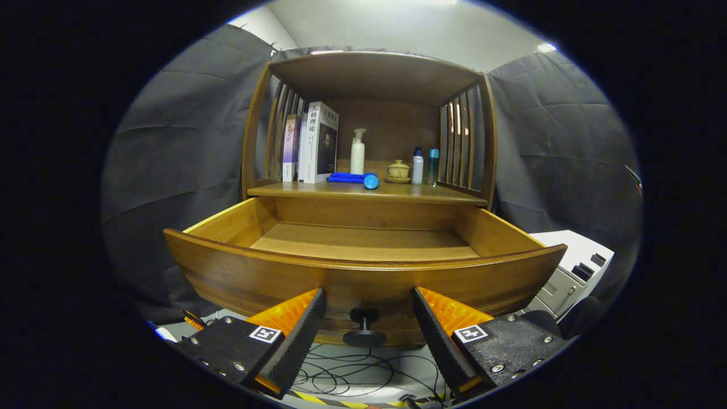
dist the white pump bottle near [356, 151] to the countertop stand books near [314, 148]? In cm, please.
Roughly 14.9 centimeters.
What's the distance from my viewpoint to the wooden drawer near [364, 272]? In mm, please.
Roughly 128 millimeters.
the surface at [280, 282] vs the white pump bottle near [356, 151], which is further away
The white pump bottle near [356, 151].
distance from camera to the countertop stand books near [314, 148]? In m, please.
Roughly 0.453 meters.
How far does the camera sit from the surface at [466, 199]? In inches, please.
Roughly 14.0 inches.
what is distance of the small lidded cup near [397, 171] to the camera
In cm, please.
Roughly 55.7 centimeters.
